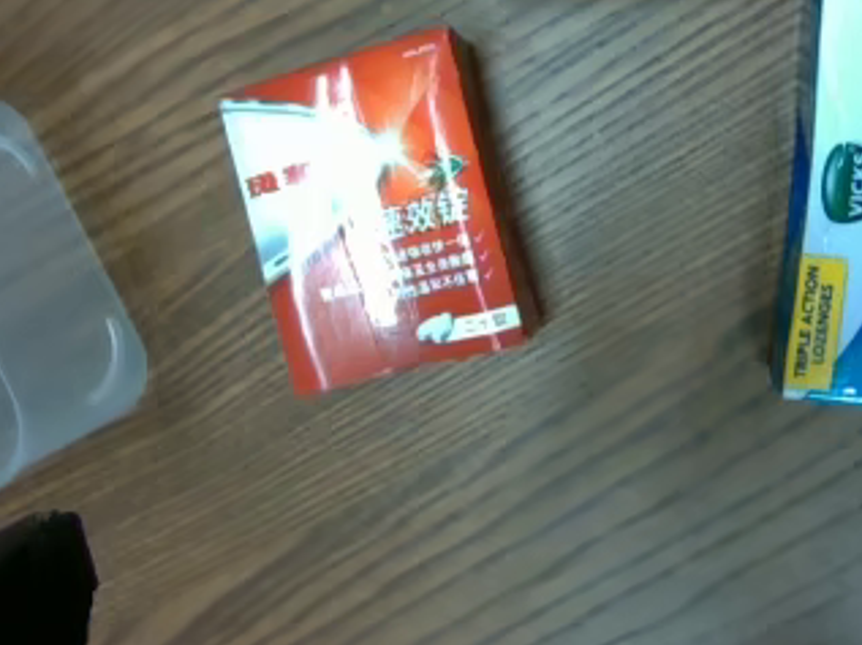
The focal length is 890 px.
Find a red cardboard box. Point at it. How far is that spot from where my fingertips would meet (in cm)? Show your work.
Where the fingertips would meet: at (495, 563), depth ≈ 9.5 cm
Red cardboard box: at (392, 281), depth ≈ 23.9 cm
Forward = object depth - fingertip depth = 23.9 - 9.5 = 14.4 cm
Right of the fingertips ≈ -2.8 cm
Down from the fingertips ≈ -2.3 cm
Total distance = sqrt(forward^2 + right^2 + down^2) = sqrt(14.4^2 + (-2.8)^2 + (-2.3)^2) = 14.8 cm
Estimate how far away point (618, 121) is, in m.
0.255
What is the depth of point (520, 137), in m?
0.260
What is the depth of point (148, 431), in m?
0.293
